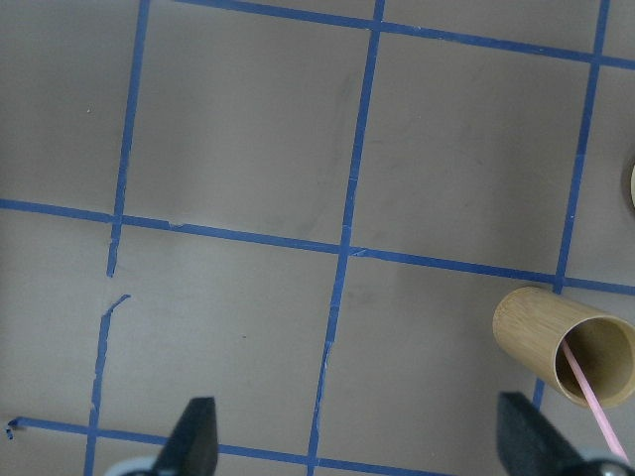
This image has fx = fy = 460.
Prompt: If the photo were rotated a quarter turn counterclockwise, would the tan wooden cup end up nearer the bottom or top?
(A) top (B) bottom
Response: (A) top

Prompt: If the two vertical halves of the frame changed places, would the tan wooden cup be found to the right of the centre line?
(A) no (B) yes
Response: (A) no

